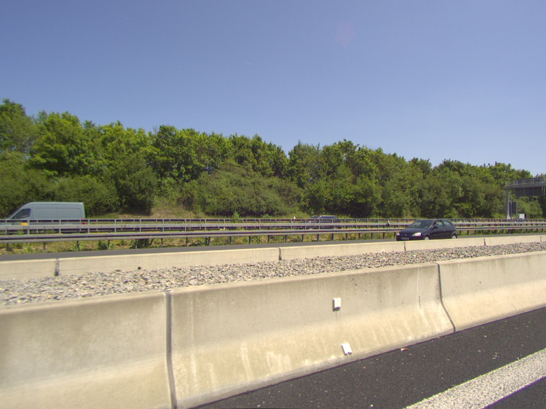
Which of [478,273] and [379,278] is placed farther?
[478,273]

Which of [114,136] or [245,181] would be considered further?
[245,181]

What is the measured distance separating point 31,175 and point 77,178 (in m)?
3.99

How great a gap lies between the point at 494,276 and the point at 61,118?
45.7 meters

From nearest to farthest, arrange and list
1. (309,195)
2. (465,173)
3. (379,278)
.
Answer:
(379,278) → (309,195) → (465,173)

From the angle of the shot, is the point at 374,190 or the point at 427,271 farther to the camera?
the point at 374,190

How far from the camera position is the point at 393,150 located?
226 feet

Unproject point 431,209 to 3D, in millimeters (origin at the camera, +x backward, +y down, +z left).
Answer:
(-64313, 967, -29978)

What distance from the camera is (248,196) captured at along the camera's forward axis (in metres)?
44.7

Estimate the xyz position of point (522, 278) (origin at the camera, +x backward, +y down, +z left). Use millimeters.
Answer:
(-5683, 1182, -4137)

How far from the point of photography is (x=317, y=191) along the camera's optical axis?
49.9 meters

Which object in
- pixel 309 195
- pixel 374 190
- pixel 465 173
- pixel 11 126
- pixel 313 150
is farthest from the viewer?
pixel 465 173

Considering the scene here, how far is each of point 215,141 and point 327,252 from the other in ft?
151

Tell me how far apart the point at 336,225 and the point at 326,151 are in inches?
1363

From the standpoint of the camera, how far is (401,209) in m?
59.7

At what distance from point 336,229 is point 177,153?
25944mm

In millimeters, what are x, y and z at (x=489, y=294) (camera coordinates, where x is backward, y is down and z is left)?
(-4973, 1268, -3141)

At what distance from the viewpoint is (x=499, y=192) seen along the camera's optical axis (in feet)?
237

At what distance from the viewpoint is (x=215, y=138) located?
50581 mm

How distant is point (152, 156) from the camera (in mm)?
40733

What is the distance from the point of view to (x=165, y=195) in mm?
41001

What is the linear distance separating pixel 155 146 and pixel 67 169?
10459 millimetres

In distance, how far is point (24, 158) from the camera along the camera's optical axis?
34793 millimetres
